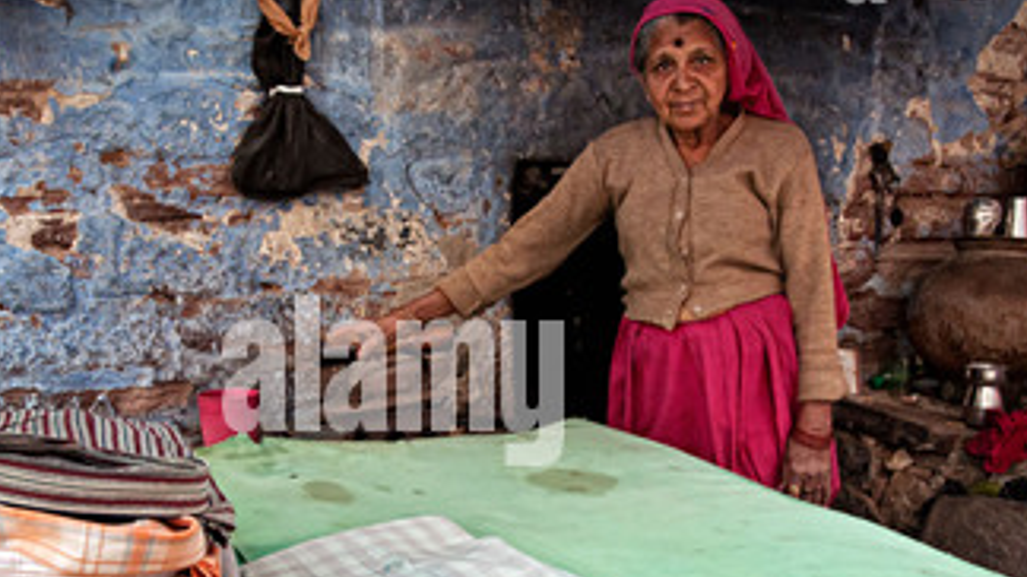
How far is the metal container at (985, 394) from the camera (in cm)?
370.1
